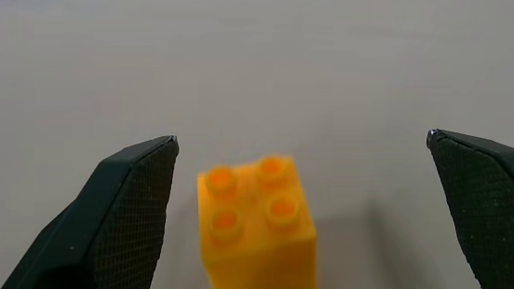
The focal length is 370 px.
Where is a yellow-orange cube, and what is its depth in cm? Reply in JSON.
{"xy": [256, 235], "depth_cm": 10.4}
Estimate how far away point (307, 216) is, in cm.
10.7
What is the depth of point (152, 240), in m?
0.081
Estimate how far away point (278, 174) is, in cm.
11.6
